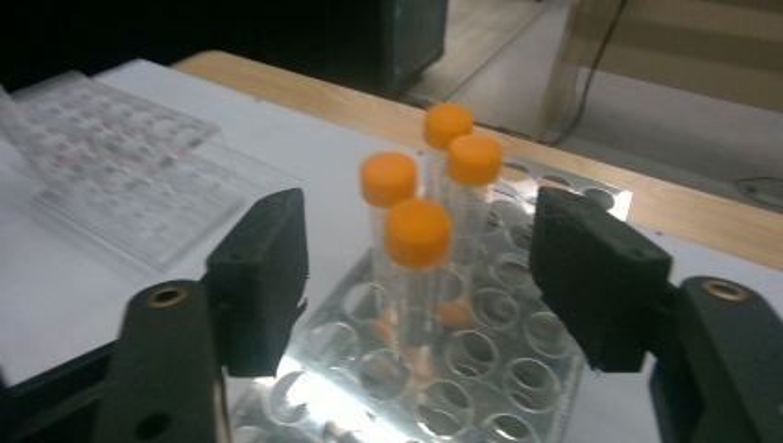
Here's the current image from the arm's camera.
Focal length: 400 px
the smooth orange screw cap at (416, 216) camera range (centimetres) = 12.5
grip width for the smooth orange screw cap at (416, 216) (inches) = 0.8
